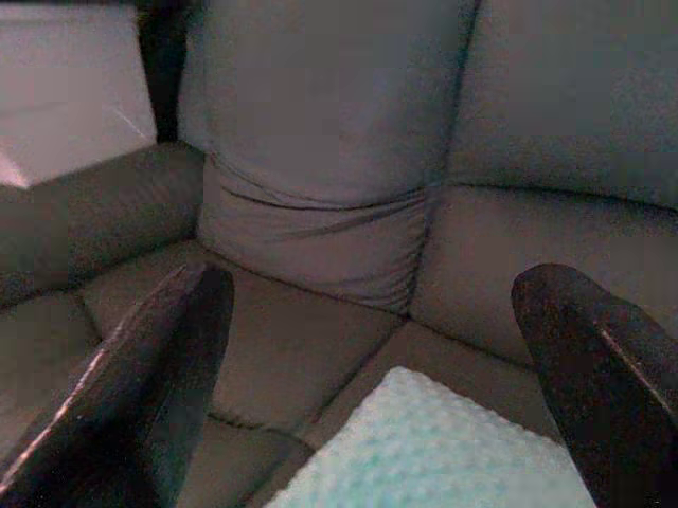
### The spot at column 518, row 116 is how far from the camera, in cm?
57.9 cm, roughly.

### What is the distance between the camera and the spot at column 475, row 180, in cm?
Around 66.5 cm.

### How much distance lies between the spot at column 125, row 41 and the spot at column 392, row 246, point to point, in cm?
73.7 cm

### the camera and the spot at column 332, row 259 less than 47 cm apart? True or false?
False

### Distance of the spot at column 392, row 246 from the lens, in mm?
726 mm from the camera.

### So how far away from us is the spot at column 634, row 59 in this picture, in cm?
Approximately 48.8 cm.

